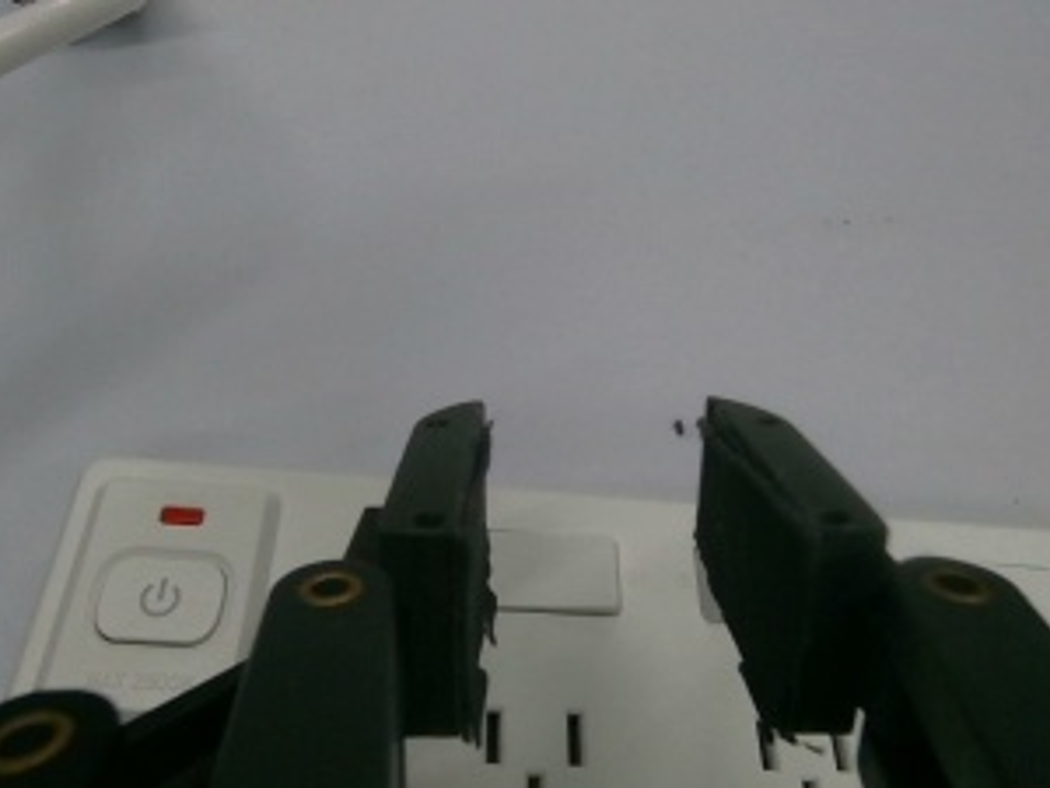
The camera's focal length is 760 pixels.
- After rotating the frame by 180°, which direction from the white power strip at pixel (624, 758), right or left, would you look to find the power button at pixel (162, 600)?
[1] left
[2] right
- [2] right
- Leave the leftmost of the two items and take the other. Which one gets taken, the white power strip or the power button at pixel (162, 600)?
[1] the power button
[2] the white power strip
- [2] the white power strip
